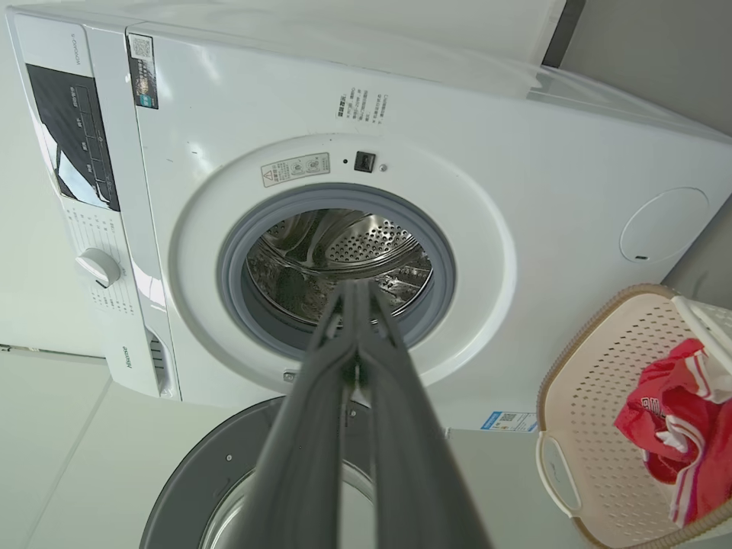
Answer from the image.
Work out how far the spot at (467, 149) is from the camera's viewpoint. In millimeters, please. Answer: ~404mm.
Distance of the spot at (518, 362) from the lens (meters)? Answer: ~0.638m.
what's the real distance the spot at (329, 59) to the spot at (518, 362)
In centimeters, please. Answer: ~53.7cm.
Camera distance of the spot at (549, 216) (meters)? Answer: ~0.463m.
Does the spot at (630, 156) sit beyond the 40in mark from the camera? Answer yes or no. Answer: No.
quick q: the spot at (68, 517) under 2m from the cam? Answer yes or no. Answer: Yes.
